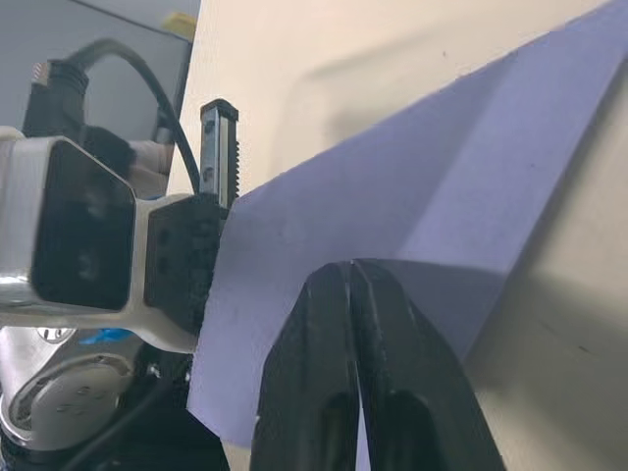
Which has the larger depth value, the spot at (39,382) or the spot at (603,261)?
Between the spot at (39,382) and the spot at (603,261), the one lying at greater depth is the spot at (39,382).
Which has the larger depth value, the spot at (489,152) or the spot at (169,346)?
Between the spot at (489,152) and the spot at (169,346), the one lying at greater depth is the spot at (169,346).
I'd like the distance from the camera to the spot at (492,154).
The spot at (492,154) appears at a camera distance of 0.09 meters.
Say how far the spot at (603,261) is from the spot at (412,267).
The real-world distance between the spot at (603,261) and the spot at (412,267) is approximately 0.04 meters.
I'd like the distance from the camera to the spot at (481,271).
As far as I can tell, the spot at (481,271) is 0.09 meters from the camera.
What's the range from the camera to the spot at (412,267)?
The camera depth at the spot at (412,267) is 0.10 meters.
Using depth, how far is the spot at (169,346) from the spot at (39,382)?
The estimated distance from the spot at (39,382) to the spot at (169,346) is 0.11 meters.
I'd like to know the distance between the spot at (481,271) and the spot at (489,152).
From the spot at (481,271) to the spot at (489,152) it is 0.03 meters.
